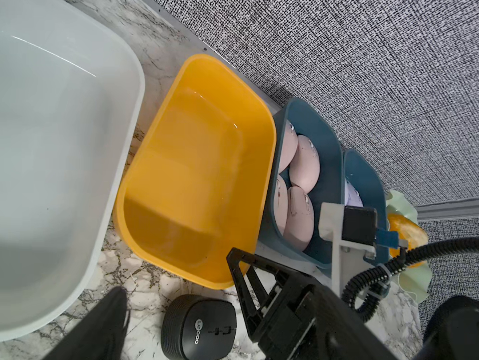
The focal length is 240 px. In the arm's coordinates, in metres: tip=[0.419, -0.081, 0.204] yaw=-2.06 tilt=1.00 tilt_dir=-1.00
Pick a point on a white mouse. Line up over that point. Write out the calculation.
White mouse: at (304, 172)
Where the gripper would land: (98, 272)
Gap right in the image ≈ 0.304 m
Gap up in the image ≈ 0.142 m
Image right, in the arm's axes = (cos(yaw), sin(yaw)) = (cos(-2.06), sin(-2.06)) = (-0.470, -0.883)
Image up, in the arm's axes = (-sin(yaw), cos(yaw)) = (0.883, -0.470)
Move = gap right × image right + gap up × image up = 0.304 × (-0.470, -0.883) + 0.142 × (0.883, -0.470) = (-0.017, -0.335) m
New position = tip + move = (0.419, -0.081) + (-0.017, -0.335) = (0.402, -0.416) m
Length of the move = √((-0.017)² + (-0.335)²) = 0.335 m
Lined up already (within 0.02 m)? 0.335 ≥ 0.02, so no
